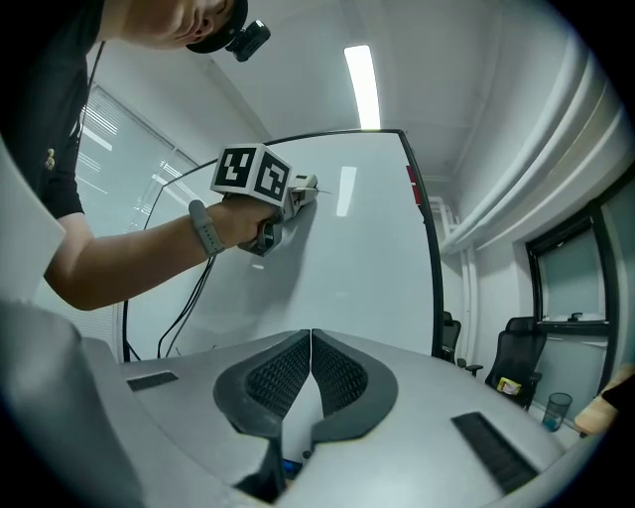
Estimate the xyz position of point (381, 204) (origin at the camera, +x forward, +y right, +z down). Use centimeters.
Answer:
(29.1, 13.4, -10.1)

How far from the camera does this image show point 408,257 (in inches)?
9.85

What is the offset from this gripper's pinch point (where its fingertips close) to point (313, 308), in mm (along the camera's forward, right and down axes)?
(155, -1, 46)

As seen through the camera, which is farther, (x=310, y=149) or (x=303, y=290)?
(x=310, y=149)

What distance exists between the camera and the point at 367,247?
0.273 metres

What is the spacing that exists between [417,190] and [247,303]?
0.447 metres

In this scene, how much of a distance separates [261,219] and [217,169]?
0.332 feet

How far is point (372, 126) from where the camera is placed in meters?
1.265

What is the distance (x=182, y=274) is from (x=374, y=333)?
53.1 cm

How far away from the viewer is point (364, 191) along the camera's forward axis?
30.8cm

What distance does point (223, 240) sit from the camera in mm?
188

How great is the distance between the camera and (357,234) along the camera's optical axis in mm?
284

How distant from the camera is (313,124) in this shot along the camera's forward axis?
1726 mm

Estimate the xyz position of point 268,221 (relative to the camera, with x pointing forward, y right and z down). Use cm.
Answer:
(25.1, -8.5, -5.5)

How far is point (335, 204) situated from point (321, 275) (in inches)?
6.06

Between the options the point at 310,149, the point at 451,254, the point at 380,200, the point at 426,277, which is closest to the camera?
the point at 426,277

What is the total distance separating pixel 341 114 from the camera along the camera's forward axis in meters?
1.534

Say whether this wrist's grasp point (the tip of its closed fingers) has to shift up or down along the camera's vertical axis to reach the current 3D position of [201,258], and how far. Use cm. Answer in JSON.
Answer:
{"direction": "up", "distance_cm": 4.6}

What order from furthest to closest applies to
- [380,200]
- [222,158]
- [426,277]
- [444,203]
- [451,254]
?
[444,203], [451,254], [380,200], [426,277], [222,158]

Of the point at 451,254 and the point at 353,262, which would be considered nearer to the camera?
the point at 353,262

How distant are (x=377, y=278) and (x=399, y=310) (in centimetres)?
6.7

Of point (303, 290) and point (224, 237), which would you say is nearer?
point (224, 237)

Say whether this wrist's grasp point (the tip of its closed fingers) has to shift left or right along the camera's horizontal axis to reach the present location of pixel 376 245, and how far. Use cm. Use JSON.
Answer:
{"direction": "right", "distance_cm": 11.8}

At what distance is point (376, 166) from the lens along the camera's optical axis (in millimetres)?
323

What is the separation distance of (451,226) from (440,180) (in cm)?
103.4

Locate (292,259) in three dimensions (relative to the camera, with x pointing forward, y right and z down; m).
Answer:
(0.298, -0.050, 0.013)

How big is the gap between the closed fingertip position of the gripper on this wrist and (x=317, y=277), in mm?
170
